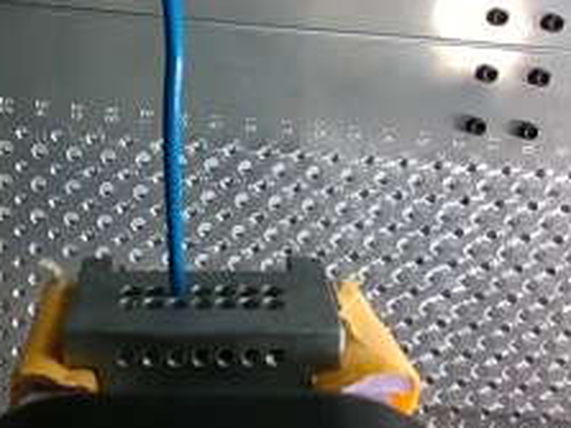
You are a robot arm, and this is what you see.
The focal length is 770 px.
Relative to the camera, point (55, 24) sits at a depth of 40.9 centimetres.
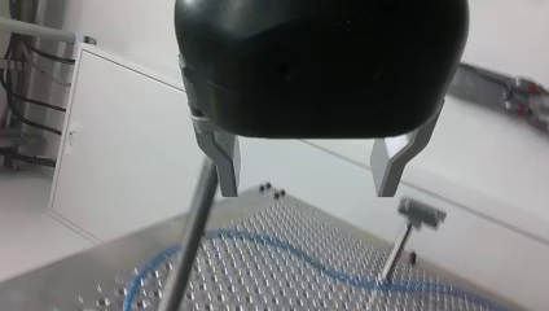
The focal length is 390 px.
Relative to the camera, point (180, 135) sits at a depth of 133.0 centimetres.
